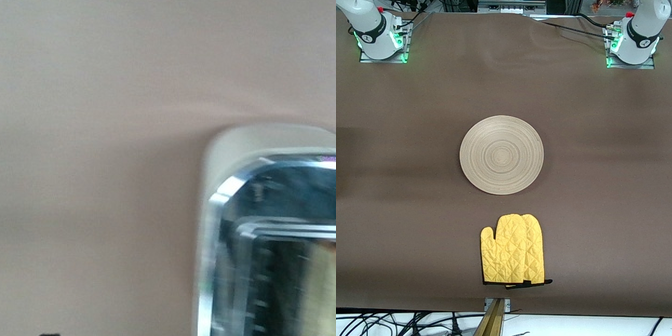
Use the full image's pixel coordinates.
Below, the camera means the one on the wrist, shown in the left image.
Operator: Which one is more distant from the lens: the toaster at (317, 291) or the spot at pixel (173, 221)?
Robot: spot at pixel (173, 221)
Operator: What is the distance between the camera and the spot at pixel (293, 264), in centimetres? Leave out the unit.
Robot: 27.0
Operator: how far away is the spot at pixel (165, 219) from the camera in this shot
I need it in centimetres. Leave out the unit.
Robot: 45.3
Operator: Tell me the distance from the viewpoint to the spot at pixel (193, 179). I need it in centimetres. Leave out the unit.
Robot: 44.1
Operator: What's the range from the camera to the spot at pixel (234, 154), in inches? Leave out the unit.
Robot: 11.6
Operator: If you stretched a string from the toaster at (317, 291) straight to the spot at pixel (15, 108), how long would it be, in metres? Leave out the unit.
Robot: 0.333
